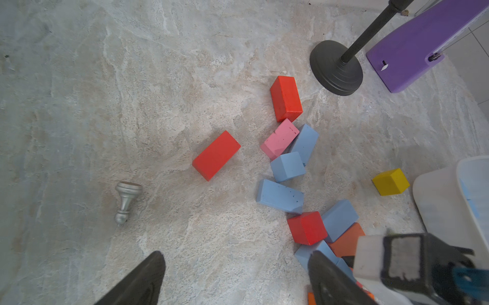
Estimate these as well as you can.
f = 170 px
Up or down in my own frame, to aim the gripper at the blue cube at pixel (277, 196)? For pointing at the blue cube at pixel (277, 196), the required vertical shift in the end effector's frame is down.
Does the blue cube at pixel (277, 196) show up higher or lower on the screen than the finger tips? In the photo, the blue cube at pixel (277, 196) appears higher than the finger tips.
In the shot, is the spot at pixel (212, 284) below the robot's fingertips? Yes.
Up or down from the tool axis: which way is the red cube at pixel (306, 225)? To aim directly at the red cube at pixel (306, 225), the end effector must shift, in its own frame, down.
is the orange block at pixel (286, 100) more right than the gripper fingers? yes
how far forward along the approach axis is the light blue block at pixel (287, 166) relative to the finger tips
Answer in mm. About 125 mm.
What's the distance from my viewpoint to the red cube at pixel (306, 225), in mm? About 199 mm from the camera.
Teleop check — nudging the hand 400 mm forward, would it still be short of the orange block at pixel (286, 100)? no
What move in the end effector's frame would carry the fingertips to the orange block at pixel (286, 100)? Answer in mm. Shift 70 mm to the right, 49 mm up and 194 mm forward.
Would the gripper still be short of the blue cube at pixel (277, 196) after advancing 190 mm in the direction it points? no
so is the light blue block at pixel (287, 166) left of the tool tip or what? no
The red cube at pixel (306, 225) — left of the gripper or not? no
